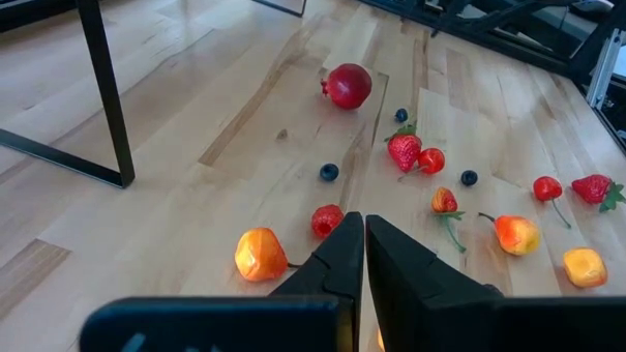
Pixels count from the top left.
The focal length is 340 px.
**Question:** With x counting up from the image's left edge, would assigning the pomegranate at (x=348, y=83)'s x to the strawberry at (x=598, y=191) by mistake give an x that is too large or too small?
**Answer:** Too small

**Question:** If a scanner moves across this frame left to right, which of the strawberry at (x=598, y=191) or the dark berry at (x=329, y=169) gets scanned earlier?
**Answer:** The dark berry

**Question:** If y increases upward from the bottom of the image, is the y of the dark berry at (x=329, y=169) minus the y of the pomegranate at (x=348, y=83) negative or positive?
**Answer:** Negative

